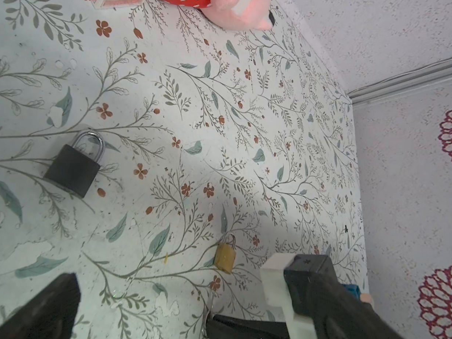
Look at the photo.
The lateral shift required before the jaws line up with the brass padlock seen at (x=225, y=255) is 3.8 cm to the right.
Along the gripper's pointing direction, the brass padlock seen at (x=225, y=255) lies ahead of the fingertips by 13.5 cm.
